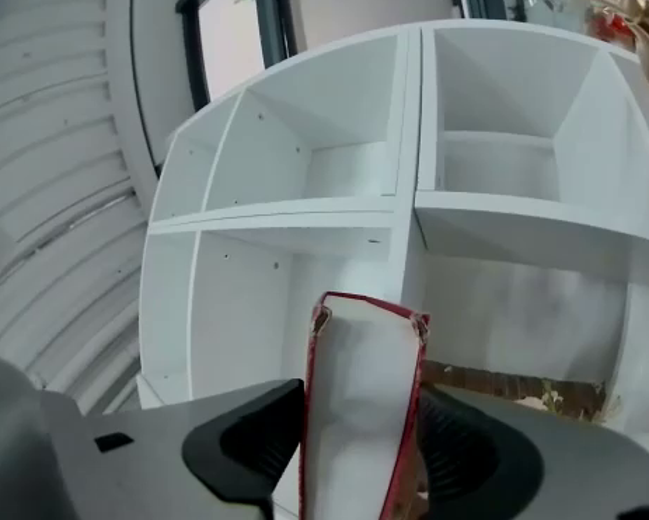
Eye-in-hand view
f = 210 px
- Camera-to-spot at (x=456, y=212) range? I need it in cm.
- 15.4 cm
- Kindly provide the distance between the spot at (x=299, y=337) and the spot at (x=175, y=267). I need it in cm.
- 42.2 cm
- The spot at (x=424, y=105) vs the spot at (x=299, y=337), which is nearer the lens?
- the spot at (x=424, y=105)
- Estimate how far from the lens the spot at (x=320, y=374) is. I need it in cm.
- 8.6 cm
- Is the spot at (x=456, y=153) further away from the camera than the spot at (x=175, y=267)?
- no
